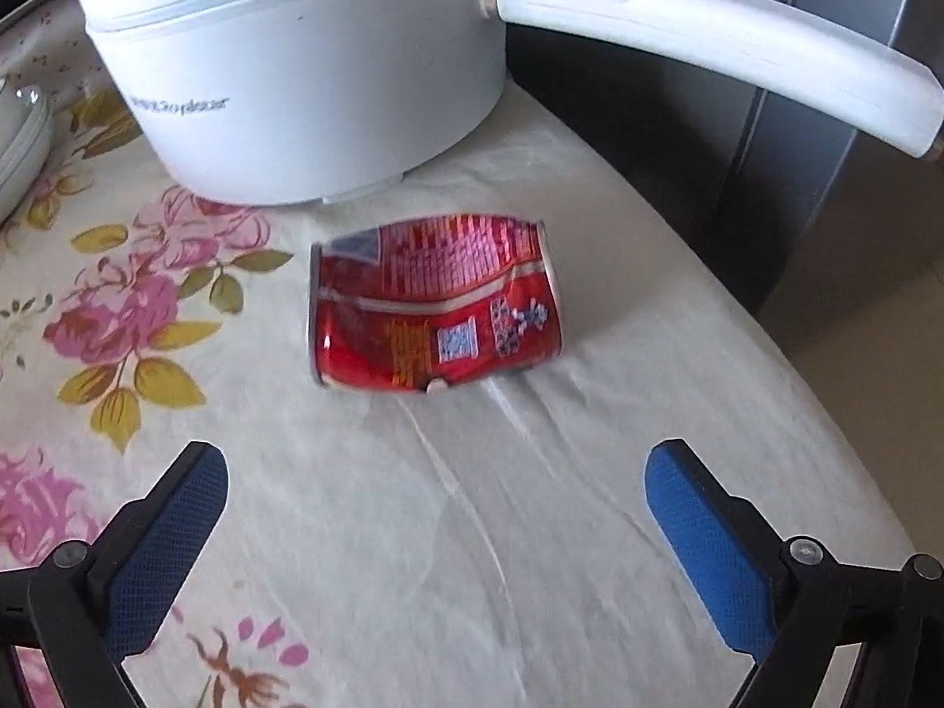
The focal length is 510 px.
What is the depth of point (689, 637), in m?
0.117
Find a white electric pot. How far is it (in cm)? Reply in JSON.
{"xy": [303, 53], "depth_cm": 16.7}
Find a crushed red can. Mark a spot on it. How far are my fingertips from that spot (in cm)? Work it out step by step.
Where the fingertips would meet: at (442, 441), depth ~ 12.9 cm
Crushed red can: at (434, 312), depth ~ 16.6 cm
Ahead = object depth - fingertip depth = 16.6 - 12.9 = 3.7 cm
Right of the fingertips ~ -0.2 cm
Down from the fingertips ~ -3.3 cm
Total distance = sqrt(ahead**2 + right**2 + down**2) = sqrt(3.7**2 + (-0.2)**2 + (-3.3)**2) = 5.0 cm
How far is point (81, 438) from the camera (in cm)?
18.0
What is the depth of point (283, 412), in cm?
18.1
